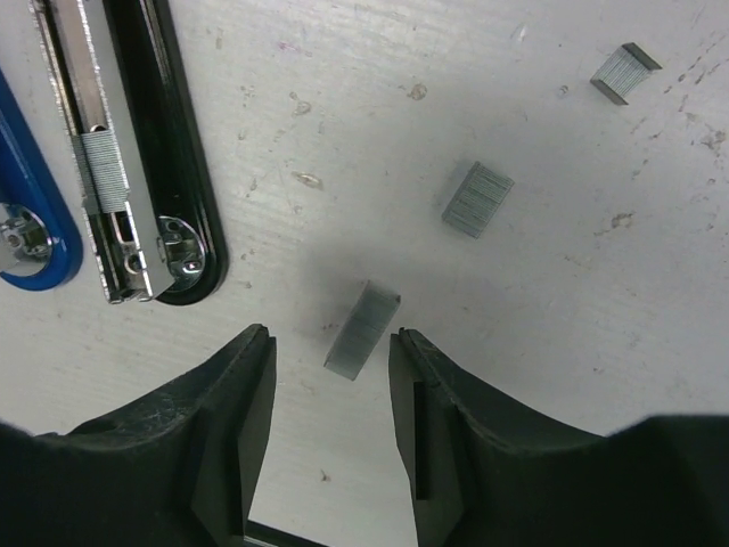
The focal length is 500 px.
- point column 246, row 370 camera depth: 105 mm
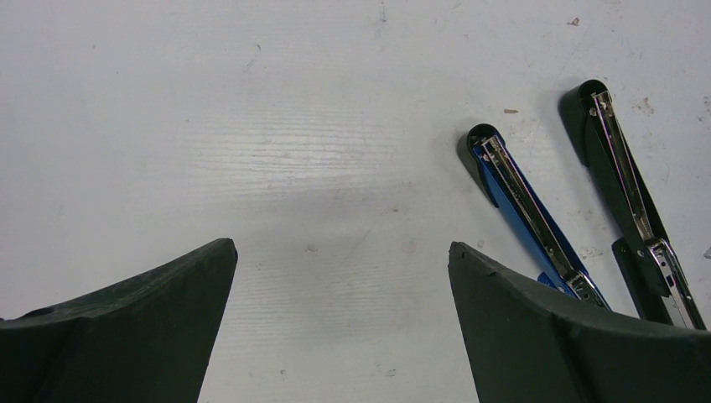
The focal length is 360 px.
- point column 619, row 250 camera depth: 308 mm
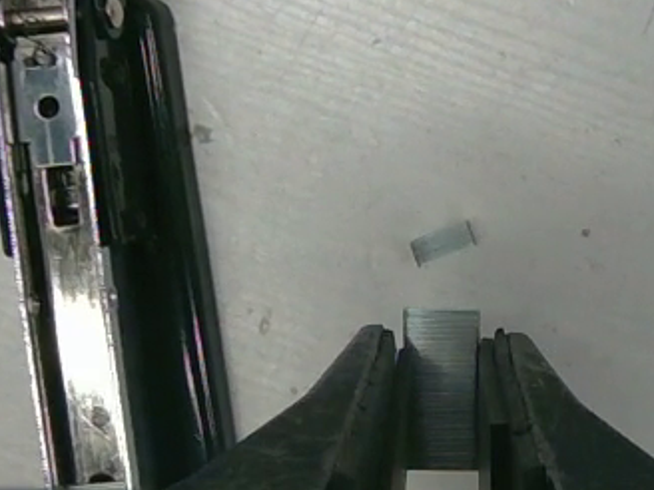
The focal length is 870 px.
- point column 110, row 451 camera depth: 164 mm
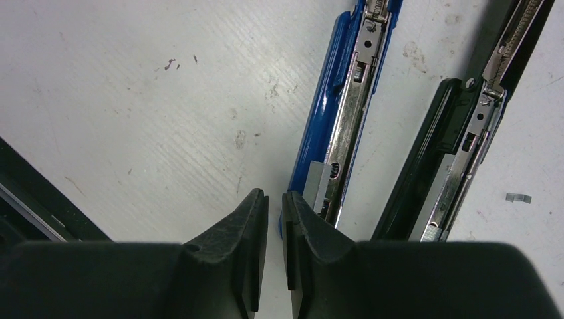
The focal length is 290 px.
- point column 289, row 152 camera depth: 187 mm
